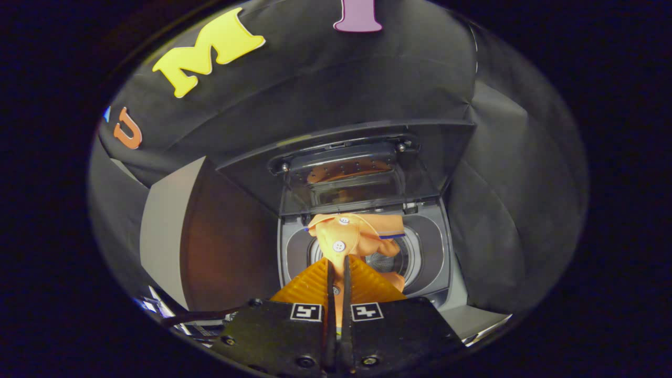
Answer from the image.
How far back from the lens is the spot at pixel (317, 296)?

8.0cm

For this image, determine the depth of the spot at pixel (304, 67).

35.6cm

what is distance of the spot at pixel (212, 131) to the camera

47.8cm

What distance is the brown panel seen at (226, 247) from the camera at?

24.3cm

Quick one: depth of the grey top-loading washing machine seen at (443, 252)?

27.7cm

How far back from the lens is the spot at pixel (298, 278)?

10.2cm

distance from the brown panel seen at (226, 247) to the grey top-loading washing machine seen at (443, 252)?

42.5cm

